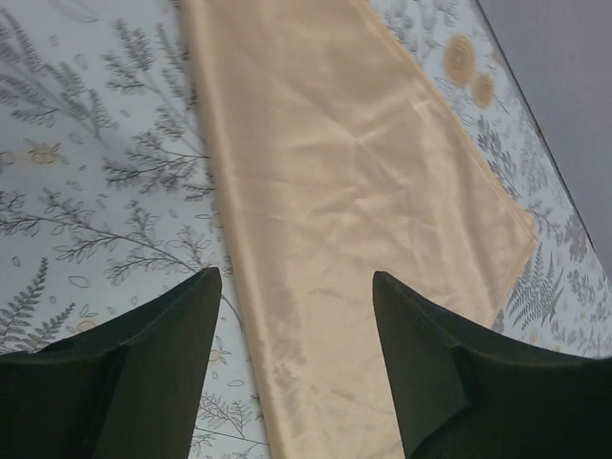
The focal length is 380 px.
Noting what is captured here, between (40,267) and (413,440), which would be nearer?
(413,440)

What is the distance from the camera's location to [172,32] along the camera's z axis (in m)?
0.198

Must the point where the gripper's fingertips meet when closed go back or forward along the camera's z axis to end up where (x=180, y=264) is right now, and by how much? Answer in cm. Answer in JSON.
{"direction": "forward", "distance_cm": 7.4}

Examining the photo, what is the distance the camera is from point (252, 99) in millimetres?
226

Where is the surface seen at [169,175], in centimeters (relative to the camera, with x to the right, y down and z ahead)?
(-7.3, -3.2, 21.1)

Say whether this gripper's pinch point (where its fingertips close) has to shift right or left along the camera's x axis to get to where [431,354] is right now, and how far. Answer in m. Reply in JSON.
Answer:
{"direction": "right", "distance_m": 0.031}

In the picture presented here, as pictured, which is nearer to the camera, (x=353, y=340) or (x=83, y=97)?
(x=83, y=97)

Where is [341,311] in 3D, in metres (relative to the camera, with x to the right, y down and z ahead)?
(0.034, 0.061, 0.293)

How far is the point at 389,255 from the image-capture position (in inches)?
12.08

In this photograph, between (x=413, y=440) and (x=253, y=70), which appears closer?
(x=413, y=440)

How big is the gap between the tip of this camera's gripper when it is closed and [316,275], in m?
0.127

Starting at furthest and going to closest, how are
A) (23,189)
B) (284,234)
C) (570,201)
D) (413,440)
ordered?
(570,201) → (284,234) → (23,189) → (413,440)

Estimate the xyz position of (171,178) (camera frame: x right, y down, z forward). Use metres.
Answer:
(-0.072, -0.031, 0.212)

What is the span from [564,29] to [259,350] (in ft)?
1.152

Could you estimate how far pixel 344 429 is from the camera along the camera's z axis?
1.051 ft

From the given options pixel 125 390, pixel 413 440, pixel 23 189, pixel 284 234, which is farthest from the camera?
pixel 284 234

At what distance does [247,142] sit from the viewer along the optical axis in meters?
0.229

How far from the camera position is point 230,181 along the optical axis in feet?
0.751

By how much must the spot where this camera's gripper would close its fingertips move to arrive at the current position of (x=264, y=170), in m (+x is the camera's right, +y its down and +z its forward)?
(-0.020, -0.058, 0.089)

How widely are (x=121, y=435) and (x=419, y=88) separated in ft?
0.968

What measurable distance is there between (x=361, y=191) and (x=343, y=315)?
9.7cm

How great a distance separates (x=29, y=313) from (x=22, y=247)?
0.035 metres

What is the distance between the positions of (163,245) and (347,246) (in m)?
0.133

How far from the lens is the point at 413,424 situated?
0.098 meters

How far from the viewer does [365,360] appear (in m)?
0.317

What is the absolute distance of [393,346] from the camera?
0.117 m

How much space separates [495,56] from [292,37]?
206 millimetres
